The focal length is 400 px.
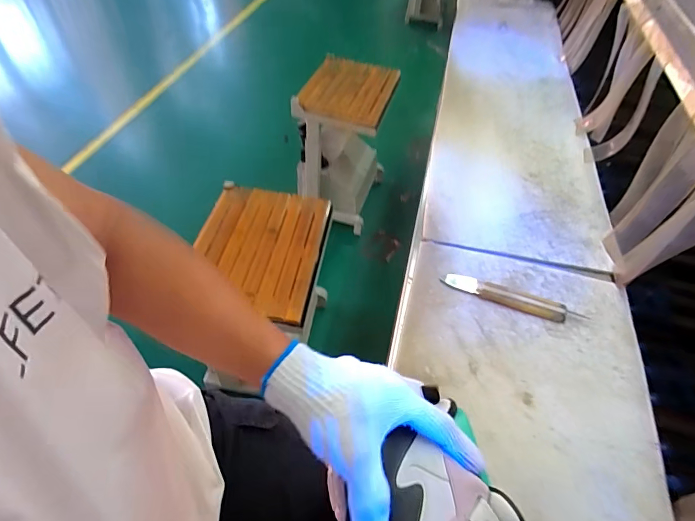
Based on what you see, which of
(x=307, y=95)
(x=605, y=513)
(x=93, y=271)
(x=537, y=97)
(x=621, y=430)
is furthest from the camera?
(x=307, y=95)

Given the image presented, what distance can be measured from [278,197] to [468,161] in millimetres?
483

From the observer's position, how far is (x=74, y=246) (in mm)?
279

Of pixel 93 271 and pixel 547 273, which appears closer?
pixel 93 271

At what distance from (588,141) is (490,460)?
2.267 feet

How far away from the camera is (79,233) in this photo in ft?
0.910

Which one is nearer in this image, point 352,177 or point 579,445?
point 579,445

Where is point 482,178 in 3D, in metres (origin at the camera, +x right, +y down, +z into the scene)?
(0.249, -0.151, 0.742)

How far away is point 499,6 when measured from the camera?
1388 millimetres

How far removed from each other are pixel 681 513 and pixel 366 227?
1.343m

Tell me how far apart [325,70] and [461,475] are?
4.824 ft

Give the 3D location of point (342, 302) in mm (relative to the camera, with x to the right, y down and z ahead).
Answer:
(-20, 153, 1461)

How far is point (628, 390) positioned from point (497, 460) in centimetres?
19.4

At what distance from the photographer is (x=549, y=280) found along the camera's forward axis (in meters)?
0.582

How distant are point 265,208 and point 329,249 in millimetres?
605

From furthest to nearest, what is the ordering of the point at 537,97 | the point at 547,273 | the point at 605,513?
the point at 537,97 > the point at 547,273 > the point at 605,513

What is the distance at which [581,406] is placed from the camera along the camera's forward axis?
0.464 m

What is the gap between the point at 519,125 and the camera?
2.796 ft

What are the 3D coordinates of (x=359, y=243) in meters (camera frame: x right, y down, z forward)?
(0.047, -0.070, 1.632)

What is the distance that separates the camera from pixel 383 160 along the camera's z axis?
2.021m

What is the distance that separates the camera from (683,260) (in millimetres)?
697

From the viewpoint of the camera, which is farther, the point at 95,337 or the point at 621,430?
the point at 621,430

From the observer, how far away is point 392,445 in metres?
0.337
